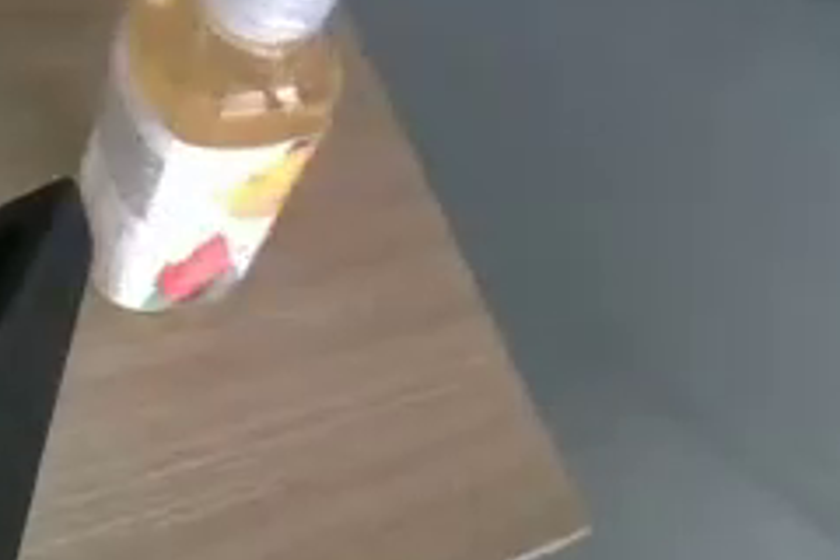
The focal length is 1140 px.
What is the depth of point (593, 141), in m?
1.785
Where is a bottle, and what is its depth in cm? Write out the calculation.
Location: (222, 85)
Opposite edges: (112, 55), (309, 153)
Apparent span = sqrt((309 - 112)^2 + (153 - 55)^2) = 220 px
Real span: about 6.8 cm
Distance = focal length * real span / apparent span = 1140 * 6.8 / 220 = 35.2 cm
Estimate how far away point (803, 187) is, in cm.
193.4
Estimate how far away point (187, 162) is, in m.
0.349
